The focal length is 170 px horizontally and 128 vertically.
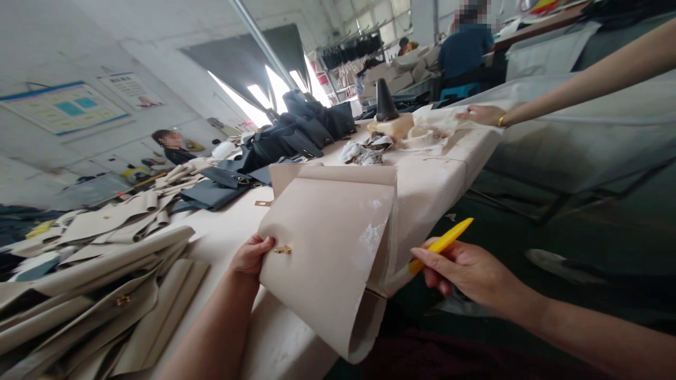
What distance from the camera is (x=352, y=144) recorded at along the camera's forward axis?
607mm

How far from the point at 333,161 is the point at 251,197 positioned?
394 millimetres

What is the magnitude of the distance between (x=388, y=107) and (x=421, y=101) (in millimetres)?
895

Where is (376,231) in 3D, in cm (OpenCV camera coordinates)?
(4.3, 6.6, 20.8)

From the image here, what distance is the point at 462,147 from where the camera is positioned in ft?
1.46

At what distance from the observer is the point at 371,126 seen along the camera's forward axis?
1.851 ft

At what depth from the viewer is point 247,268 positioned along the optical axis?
10.65 inches

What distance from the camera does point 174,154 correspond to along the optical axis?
209.9 centimetres

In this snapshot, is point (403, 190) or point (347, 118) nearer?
point (403, 190)

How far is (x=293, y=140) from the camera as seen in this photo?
694mm

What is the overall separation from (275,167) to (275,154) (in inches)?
21.75

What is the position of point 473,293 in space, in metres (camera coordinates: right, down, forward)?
(0.123, 0.126, 0.157)

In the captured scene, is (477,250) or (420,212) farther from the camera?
(420,212)

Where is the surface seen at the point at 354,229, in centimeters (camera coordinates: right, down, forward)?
(1.6, 6.3, 21.5)

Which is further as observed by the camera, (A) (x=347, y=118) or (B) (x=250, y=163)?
(B) (x=250, y=163)

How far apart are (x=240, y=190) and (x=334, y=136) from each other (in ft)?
1.96

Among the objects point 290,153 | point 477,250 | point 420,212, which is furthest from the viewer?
point 290,153

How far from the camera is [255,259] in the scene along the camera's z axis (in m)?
0.27

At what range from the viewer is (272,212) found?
0.930 ft

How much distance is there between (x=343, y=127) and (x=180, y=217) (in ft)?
3.24

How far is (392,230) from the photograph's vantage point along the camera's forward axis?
0.30 metres

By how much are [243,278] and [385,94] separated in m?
0.67

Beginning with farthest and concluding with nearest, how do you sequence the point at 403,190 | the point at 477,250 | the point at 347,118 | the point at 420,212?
1. the point at 347,118
2. the point at 403,190
3. the point at 420,212
4. the point at 477,250
